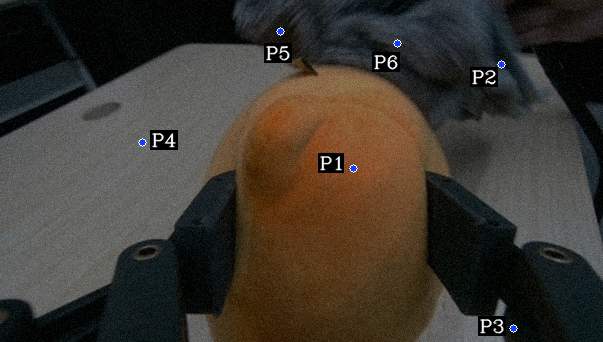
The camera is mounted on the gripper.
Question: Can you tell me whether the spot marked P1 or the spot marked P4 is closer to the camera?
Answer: the spot marked P1

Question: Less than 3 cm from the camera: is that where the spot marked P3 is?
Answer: no

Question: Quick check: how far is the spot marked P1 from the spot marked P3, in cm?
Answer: 5.0 cm

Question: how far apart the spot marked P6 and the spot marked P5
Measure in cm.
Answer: 5.2 cm

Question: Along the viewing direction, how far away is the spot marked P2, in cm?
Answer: 14.6 cm

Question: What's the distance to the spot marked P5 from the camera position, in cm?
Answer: 14.1 cm

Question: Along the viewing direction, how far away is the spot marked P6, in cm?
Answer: 13.3 cm

